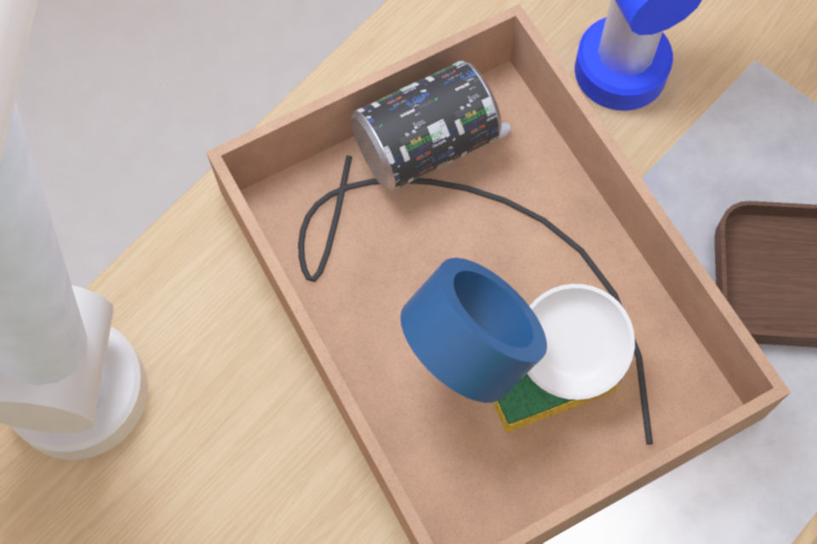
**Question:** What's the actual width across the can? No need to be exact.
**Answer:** About 7 cm.

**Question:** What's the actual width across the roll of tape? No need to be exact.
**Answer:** About 10 cm.

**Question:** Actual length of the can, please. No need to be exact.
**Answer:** Roughly 12 cm.

